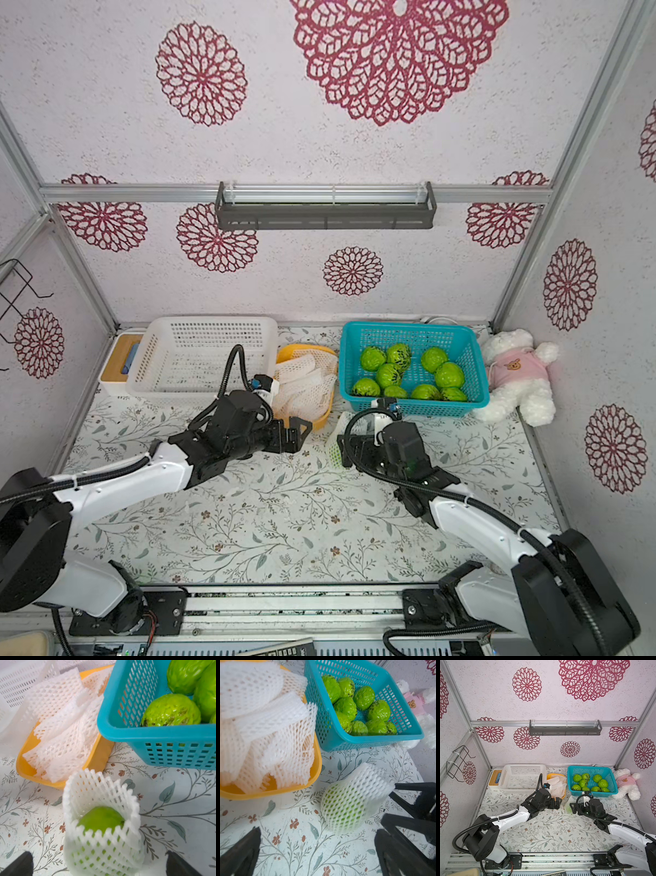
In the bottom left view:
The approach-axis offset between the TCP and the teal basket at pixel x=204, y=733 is 4.3 centimetres.
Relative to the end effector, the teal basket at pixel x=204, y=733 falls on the right.
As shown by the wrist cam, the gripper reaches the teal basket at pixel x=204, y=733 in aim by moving up.
